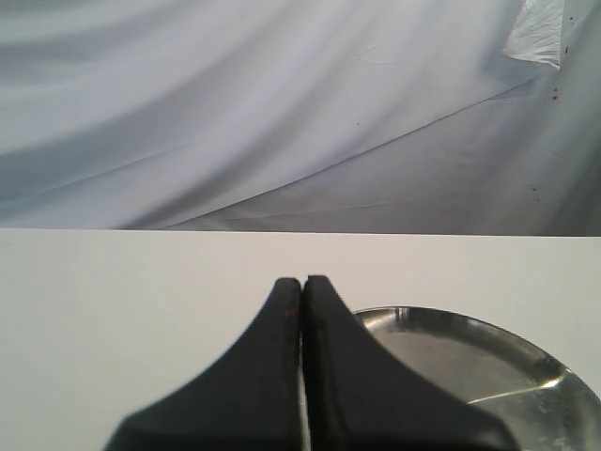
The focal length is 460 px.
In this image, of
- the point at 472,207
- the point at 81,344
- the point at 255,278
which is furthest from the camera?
the point at 472,207

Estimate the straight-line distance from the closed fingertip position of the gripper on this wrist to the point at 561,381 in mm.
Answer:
338

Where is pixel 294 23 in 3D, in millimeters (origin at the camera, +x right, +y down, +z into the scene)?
(-9, -386, 987)

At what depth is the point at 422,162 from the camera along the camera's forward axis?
1.130 metres

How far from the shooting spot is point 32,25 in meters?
0.902

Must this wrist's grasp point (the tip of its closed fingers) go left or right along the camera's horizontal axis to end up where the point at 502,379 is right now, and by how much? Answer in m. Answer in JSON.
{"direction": "right", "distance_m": 0.164}

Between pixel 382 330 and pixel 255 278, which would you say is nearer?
pixel 382 330

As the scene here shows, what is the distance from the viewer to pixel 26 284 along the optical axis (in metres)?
0.524

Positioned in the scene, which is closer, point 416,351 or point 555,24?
point 416,351

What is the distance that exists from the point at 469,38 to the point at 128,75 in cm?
73.8

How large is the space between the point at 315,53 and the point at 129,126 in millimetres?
439

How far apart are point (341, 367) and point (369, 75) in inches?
40.50

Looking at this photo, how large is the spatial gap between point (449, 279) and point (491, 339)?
0.481ft

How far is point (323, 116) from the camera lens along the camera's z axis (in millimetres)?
1071

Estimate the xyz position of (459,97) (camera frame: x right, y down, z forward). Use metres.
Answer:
(0.369, -0.246, 1.066)

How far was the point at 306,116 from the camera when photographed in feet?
3.506

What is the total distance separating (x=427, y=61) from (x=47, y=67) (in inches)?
31.45

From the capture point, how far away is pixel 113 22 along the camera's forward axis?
3.071ft

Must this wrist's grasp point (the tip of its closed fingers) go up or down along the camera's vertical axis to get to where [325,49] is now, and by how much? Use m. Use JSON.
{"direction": "up", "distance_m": 0.371}

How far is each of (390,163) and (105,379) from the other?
86.3 cm

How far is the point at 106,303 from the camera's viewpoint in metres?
0.497

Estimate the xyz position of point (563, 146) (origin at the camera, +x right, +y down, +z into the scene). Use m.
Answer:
(0.626, -0.138, 1.103)

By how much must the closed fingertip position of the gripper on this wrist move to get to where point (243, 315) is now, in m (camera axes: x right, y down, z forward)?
(-0.059, 0.082, 0.359)

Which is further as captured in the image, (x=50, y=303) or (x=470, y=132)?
(x=470, y=132)

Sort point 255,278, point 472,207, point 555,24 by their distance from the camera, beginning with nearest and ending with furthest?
point 255,278 → point 555,24 → point 472,207

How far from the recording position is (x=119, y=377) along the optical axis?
0.398m

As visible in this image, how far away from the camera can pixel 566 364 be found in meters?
0.423
